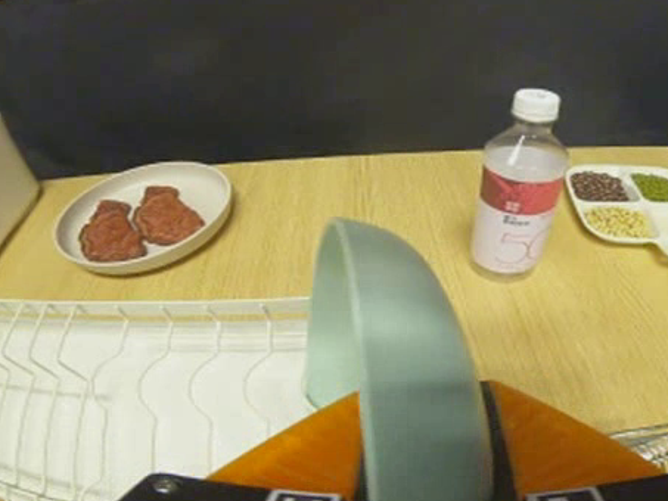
> Looking at this photo, what's the depth of the grey-green plate at (400, 397) in centimetres?
about 9.8 centimetres
> Distance to point (637, 171) exceeds distance to point (572, 252) by how much in centimetres?
about 6.7 centimetres
> does the camera sit more than 130 centimetres from point (61, 171)
Answer yes or no.
no
> Tell me the distance from the viewpoint to point (114, 25). Give it in centimetres.
about 53.0 centimetres
> Point (499, 61) from the grey-green plate at (400, 397), distance in centimetres?
about 57.3 centimetres
> depth of point (381, 19)
Give it in centimetres.
about 51.7 centimetres
> Does the camera see point (499, 61) at a greater distance than point (269, 156)? Answer yes or no.
no
